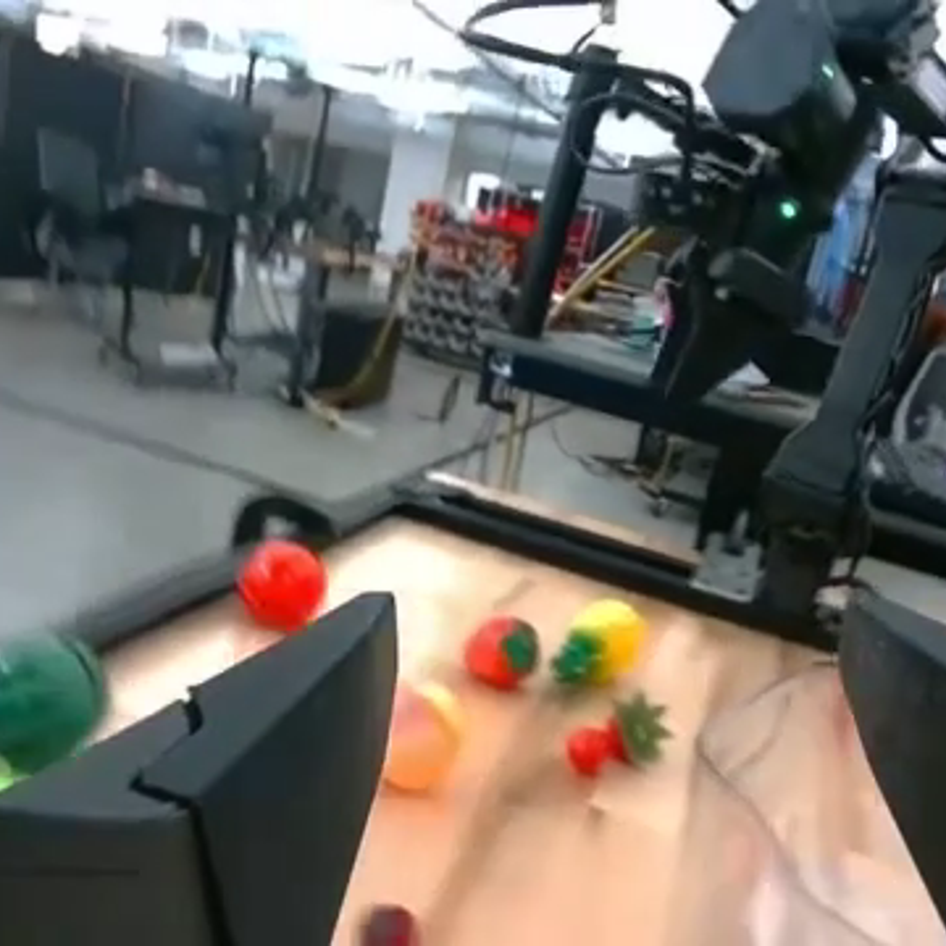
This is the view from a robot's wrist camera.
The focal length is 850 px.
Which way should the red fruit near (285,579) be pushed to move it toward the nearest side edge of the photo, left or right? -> Left
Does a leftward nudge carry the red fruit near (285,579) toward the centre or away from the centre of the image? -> Away from the centre
